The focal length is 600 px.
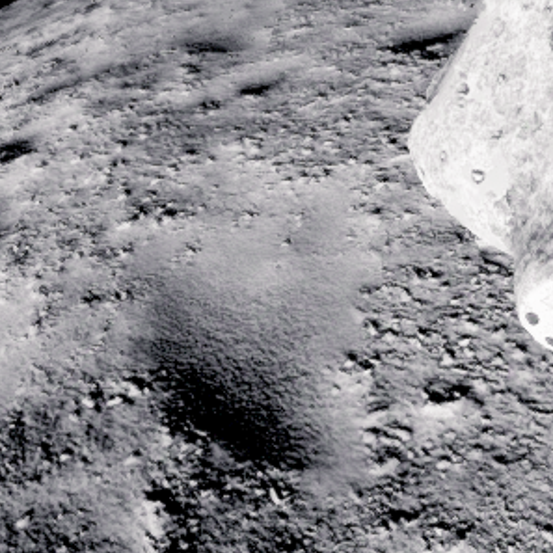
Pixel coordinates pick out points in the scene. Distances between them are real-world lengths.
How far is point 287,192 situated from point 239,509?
5.80ft

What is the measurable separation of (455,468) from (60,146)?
4190mm

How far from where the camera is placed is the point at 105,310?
342 centimetres

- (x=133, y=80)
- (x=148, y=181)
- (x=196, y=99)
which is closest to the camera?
(x=148, y=181)

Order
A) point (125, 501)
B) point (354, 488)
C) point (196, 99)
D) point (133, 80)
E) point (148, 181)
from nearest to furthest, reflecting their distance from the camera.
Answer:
point (354, 488) → point (125, 501) → point (148, 181) → point (196, 99) → point (133, 80)

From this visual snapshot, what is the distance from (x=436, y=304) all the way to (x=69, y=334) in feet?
6.23

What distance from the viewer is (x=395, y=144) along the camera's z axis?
3492 mm

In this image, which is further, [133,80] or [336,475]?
[133,80]

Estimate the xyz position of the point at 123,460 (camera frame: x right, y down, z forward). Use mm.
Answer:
(-577, 698, 2714)

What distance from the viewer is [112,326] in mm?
3303

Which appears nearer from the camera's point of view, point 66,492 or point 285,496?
point 285,496

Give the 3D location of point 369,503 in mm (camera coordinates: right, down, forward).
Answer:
(335, 748, 2185)

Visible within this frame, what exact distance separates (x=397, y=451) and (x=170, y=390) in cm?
109

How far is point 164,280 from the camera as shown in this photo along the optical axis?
3.41 meters

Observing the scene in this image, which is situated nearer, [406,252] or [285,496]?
[285,496]

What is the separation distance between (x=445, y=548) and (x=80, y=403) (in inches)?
68.9

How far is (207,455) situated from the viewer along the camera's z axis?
8.44 ft

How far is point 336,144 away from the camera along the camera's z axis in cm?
372

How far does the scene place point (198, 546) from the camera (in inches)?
92.3

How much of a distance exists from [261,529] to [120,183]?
8.95 ft

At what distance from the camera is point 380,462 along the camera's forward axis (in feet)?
7.41

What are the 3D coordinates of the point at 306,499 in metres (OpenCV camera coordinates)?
(0.13, 0.75, 2.29)

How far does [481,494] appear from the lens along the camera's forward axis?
2.05 metres
